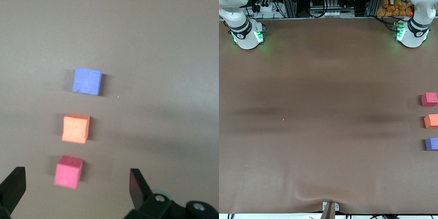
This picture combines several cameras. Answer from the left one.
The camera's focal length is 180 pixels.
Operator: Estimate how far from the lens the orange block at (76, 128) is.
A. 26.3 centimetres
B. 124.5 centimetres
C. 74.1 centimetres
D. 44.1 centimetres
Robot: D. 44.1 centimetres
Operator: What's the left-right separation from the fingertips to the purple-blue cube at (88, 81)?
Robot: 0.8 centimetres to the right.
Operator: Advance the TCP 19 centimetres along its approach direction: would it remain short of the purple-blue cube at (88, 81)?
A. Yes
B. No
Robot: A. Yes
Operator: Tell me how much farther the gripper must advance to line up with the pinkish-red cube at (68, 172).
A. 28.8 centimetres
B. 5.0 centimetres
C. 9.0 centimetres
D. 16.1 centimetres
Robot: A. 28.8 centimetres
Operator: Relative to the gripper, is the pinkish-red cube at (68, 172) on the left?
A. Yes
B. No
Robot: A. Yes
